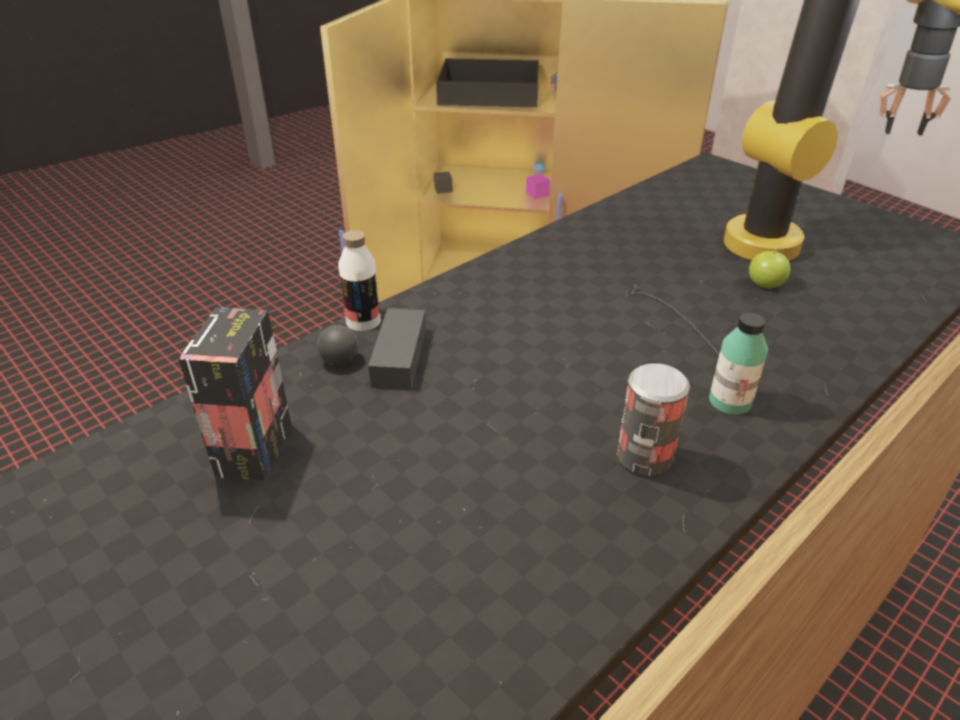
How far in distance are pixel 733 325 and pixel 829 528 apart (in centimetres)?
51.7

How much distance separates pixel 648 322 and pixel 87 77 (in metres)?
3.677

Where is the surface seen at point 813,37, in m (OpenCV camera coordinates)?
(0.491, -0.475, 1.078)

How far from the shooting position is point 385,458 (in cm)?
88.5

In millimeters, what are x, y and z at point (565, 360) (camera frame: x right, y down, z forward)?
(122, 1, 1043)

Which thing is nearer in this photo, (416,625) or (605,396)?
(416,625)

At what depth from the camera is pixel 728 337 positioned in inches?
36.11

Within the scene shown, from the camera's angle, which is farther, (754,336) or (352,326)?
(352,326)

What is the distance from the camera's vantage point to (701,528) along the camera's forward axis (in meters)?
0.800

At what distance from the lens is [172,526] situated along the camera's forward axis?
0.801 meters

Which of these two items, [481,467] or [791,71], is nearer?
[481,467]

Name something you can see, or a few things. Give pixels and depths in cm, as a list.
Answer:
- block (397, 349): 100.1 cm

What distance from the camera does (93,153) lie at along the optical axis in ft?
12.736

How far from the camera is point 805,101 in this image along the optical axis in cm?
112.4

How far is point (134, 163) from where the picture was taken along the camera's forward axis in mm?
3803

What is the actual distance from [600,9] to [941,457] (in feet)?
4.069

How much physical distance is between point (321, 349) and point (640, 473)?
45.4 cm

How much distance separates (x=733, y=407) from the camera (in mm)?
944
